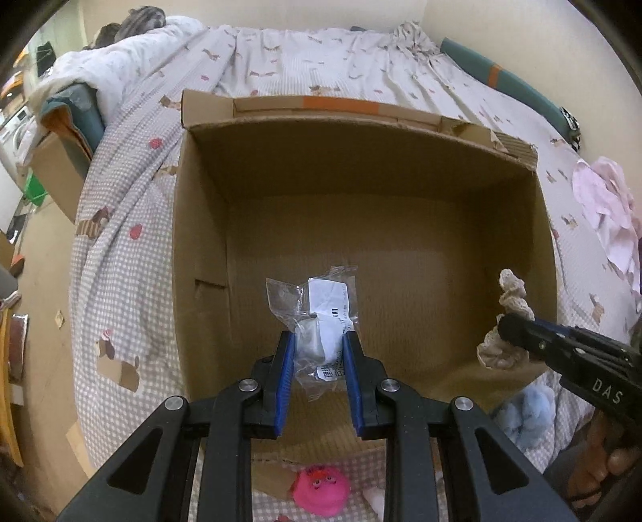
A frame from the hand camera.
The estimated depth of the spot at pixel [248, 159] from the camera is 148 millimetres.
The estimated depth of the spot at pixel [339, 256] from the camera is 218 millimetres.
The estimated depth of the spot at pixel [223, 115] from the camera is 190 millimetres.
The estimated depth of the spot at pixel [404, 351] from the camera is 211 millimetres.
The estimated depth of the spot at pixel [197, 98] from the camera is 117 millimetres.
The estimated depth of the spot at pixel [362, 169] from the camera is 177 millimetres.
